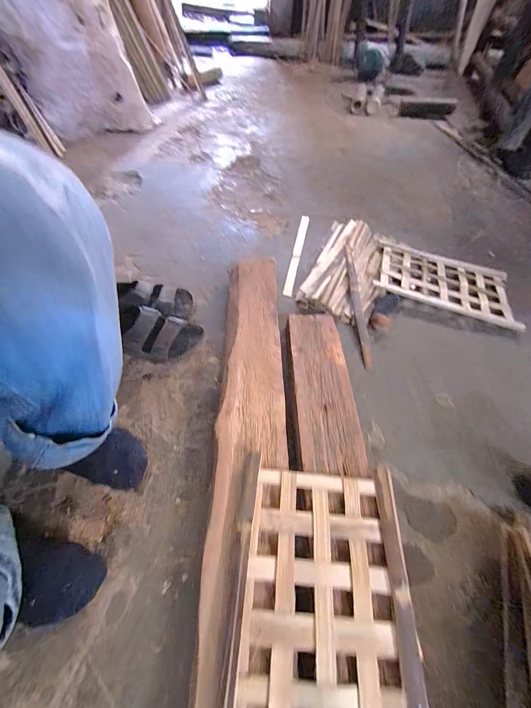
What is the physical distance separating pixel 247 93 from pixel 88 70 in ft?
2.934

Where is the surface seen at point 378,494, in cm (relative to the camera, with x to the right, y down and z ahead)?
(17.3, 21.5, 40.2)

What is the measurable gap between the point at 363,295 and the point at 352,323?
0.305 feet

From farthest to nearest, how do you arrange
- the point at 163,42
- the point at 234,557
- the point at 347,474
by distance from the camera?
the point at 163,42, the point at 347,474, the point at 234,557

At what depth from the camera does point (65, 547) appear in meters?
0.398

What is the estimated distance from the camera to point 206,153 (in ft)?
3.791

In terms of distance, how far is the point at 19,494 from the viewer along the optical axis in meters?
0.423

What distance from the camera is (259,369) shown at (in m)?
0.519

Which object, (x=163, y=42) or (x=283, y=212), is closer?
(x=283, y=212)

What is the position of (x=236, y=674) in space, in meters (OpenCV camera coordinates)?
(-0.032, 0.356, 0.292)

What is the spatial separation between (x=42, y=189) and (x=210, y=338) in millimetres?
427

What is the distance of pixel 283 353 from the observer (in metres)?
0.586

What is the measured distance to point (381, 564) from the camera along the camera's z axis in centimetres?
35.6

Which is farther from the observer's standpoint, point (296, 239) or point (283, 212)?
point (283, 212)

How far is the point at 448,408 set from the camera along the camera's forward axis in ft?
1.746

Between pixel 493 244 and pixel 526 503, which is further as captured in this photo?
pixel 493 244

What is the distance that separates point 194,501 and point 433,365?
0.557m

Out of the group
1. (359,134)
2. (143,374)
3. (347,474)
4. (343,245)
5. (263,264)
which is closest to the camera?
(347,474)

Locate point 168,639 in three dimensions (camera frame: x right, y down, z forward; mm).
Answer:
(-127, 373, 344)

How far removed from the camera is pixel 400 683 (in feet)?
0.967

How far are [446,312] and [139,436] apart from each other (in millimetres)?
751

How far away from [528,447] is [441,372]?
0.185 meters

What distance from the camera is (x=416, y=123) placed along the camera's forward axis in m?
1.374
